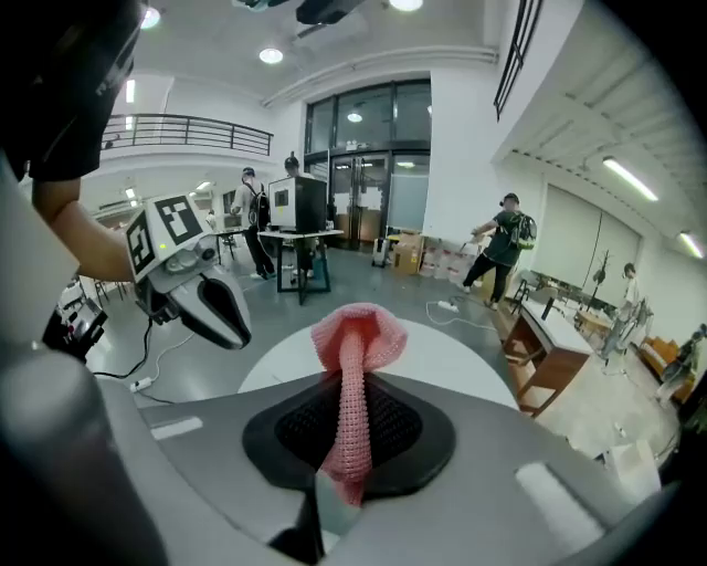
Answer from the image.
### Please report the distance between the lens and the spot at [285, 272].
2.77 metres

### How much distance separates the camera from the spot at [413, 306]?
2.02 metres

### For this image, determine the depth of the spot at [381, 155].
3.49 metres

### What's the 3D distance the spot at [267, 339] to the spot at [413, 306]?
1.68 metres

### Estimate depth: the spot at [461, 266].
2.82 metres

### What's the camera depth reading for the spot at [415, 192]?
3.49 metres

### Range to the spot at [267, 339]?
1.35 metres

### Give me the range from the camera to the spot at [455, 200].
2.89 metres

